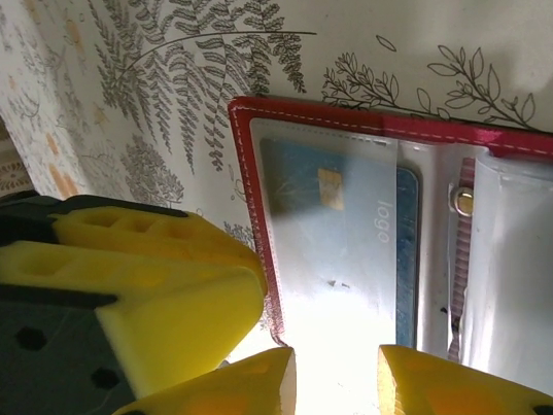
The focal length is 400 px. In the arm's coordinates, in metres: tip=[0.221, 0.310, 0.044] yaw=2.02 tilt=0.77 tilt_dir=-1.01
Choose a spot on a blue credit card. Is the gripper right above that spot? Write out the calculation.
Blue credit card: at (331, 199)
Going straight down, the gripper lands at: (406, 304)
Offset right in the image ≈ -0.027 m
Offset up in the image ≈ 0.024 m
Image right, in the arm's axes = (cos(yaw), sin(yaw)) = (cos(2.02), sin(2.02)) = (-0.434, 0.901)
Image up, in the arm's axes = (-sin(yaw), cos(yaw)) = (-0.901, -0.434)
Move = offset right × image right + offset up × image up = -0.027 × (-0.434, 0.901) + 0.024 × (-0.901, -0.434) = (-0.010, -0.035) m
New position = tip + move = (0.221, 0.310) + (-0.010, -0.035) = (0.211, 0.275) m
Distance to move = √((-0.010)² + (-0.035)²) = 0.036 m
Lined up (within 0.02 m)? 0.036 ≥ 0.02, so no
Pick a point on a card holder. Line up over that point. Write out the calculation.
Card holder: at (522, 235)
Going straight down, the gripper lands at: (406, 304)
Offset right in the image ≈ 0.026 m
Offset up in the image ≈ 0.035 m
Image right, in the arm's axes = (cos(yaw), sin(yaw)) = (cos(2.02), sin(2.02)) = (-0.434, 0.901)
Image up, in the arm's axes = (-sin(yaw), cos(yaw)) = (-0.901, -0.434)
Move = offset right × image right + offset up × image up = 0.026 × (-0.434, 0.901) + 0.035 × (-0.901, -0.434) = (-0.043, 0.008) m
New position = tip + move = (0.221, 0.310) + (-0.043, 0.008) = (0.178, 0.318) m
Distance to move = √((-0.043)² + 0.008²) = 0.044 m
Lined up before moving (within 0.02 m)? 0.044 ≥ 0.02, so no
